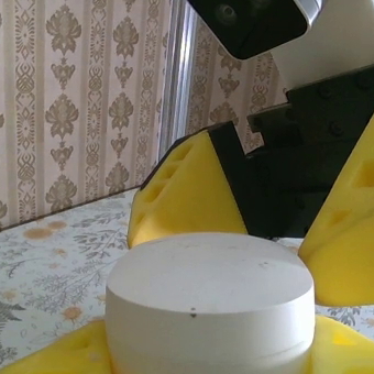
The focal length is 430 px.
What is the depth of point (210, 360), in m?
0.063
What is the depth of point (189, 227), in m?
0.174
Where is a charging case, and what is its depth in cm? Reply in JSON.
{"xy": [207, 331], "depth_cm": 6.3}
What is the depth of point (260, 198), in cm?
20.1
